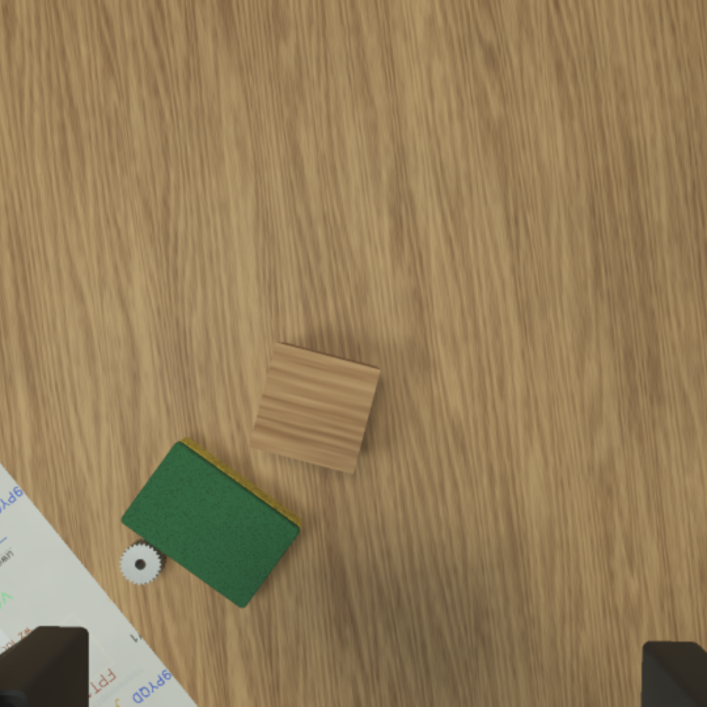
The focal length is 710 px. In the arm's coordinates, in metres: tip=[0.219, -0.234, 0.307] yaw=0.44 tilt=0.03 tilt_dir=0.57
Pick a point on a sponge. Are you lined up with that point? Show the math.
Sponge: at (212, 521)
Spot straight below the gripper: (353, 449)
Gap right in the image ≈ -0.080 m
Gap up in the image ≈ -0.048 m
Image right, in the arm's axes = (cos(yaw), sin(yaw)) = (cos(0.44), sin(0.44)) = (0.905, 0.426)
Image up, in the arm's axes = (-sin(yaw), cos(yaw)) = (-0.426, 0.905)
Move = gap right × image right + gap up × image up = -0.080 × (0.905, 0.426) + (-0.048) × (-0.426, 0.905) = (-0.052, -0.078) m
Goal = tip + move = (0.219, -0.234) + (-0.052, -0.078) = (0.167, -0.312) m
Length of the move = √((-0.052)² + (-0.078)²) = 0.094 m
Lined up (within 0.02 m)? 0.094 ≥ 0.02, so no
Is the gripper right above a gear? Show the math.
Gear: at (140, 567)
Spot straight below the gripper: (353, 449)
Gap right in the image ≈ -0.125 m
Gap up in the image ≈ -0.080 m
Image right, in the arm's axes = (cos(yaw), sin(yaw)) = (cos(0.44), sin(0.44)) = (0.905, 0.426)
Image up, in the arm's axes = (-sin(yaw), cos(yaw)) = (-0.426, 0.905)
Move = gap right × image right + gap up × image up = -0.125 × (0.905, 0.426) + (-0.080) × (-0.426, 0.905) = (-0.079, -0.126) m
Goal = tip + move = (0.219, -0.234) + (-0.079, -0.126) = (0.140, -0.360) m
Length of the move = √((-0.079)² + (-0.126)²) = 0.149 m
Lined up (within 0.02 m)? 0.149 ≥ 0.02, so no
